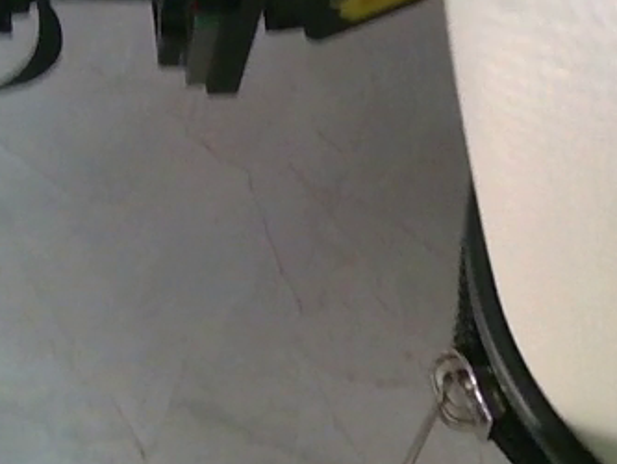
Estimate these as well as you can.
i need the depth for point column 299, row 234 The depth is 24.5cm.
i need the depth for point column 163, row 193 The depth is 27.2cm.
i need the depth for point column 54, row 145 The depth is 30.1cm.
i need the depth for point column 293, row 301 The depth is 23.5cm.
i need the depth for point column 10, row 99 The depth is 32.2cm.
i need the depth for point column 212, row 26 The depth is 16.8cm.
